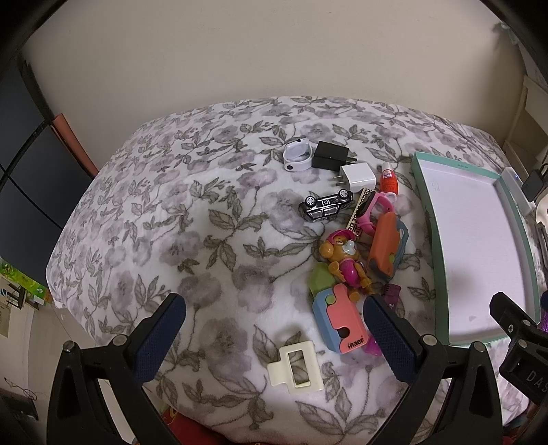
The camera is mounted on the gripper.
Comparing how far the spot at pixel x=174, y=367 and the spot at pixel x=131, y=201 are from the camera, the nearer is the spot at pixel x=174, y=367.
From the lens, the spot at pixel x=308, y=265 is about 24 cm away.
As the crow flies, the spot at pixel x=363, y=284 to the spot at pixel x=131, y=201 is 46 cm.
